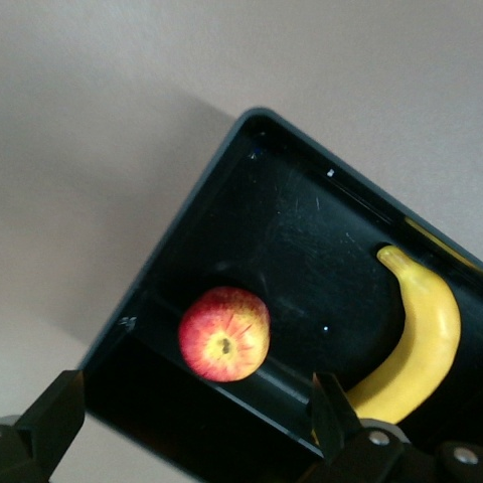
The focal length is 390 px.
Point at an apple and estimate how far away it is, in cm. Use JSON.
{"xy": [224, 327], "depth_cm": 28.7}
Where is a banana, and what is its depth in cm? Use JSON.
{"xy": [404, 381], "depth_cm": 31.3}
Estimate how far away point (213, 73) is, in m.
0.305
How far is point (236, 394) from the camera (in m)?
0.374
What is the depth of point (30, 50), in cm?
31.4
